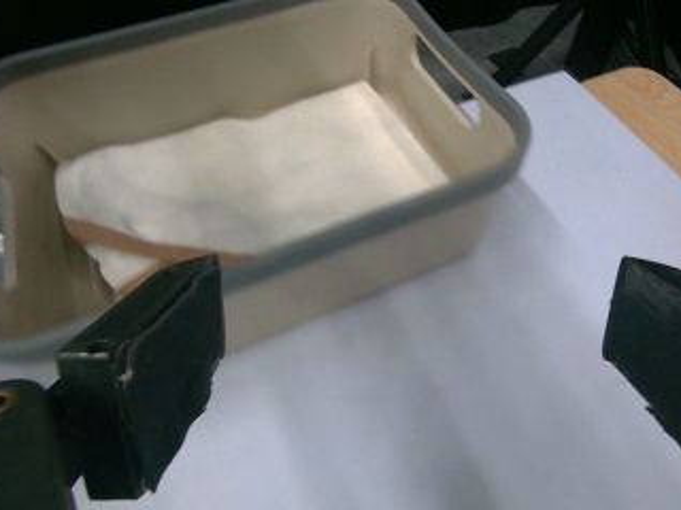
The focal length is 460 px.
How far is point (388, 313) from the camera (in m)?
0.269
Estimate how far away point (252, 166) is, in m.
0.315
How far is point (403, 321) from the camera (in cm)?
26.6
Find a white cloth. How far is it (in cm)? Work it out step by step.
Position in the image: (237, 185)
Opposite edges: (93, 223), (415, 140)
Size in the image = √((415 - 93)² + (223 - 140)²) = 333 px
Real size ≈ 21.4 cm
Depth = focal length × real size / size in the image = 460 × 21.4 / 333 = 29.6 cm
